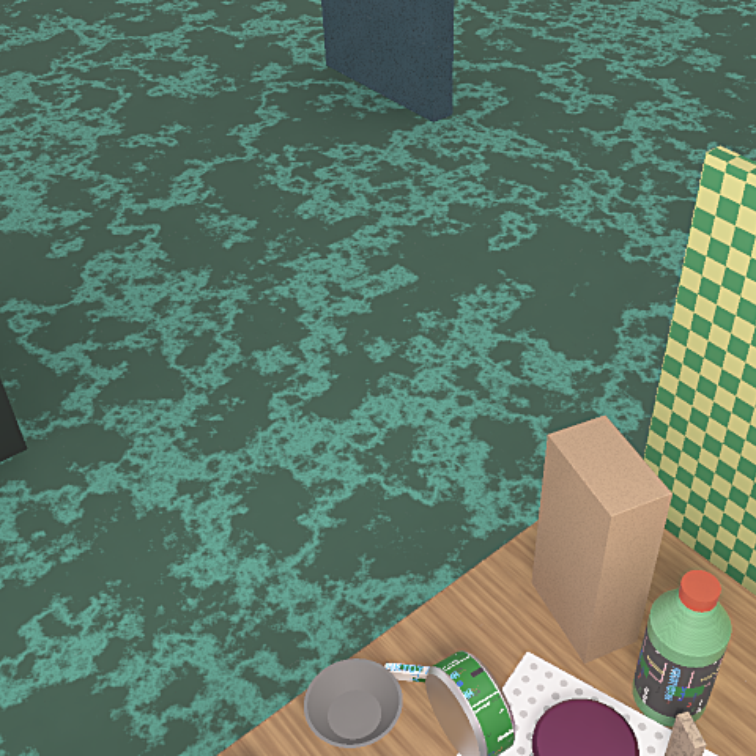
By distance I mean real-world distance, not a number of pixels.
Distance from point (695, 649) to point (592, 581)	3.8 inches
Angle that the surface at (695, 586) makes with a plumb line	89°
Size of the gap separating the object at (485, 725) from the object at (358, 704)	0.8 inches
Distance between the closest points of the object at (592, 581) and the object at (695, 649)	0.9 inches
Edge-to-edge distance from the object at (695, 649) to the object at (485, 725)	4.7 inches
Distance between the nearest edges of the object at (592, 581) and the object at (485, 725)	4.2 inches
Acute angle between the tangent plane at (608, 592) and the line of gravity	0°
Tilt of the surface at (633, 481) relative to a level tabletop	0°
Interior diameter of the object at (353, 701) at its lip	3.0 inches
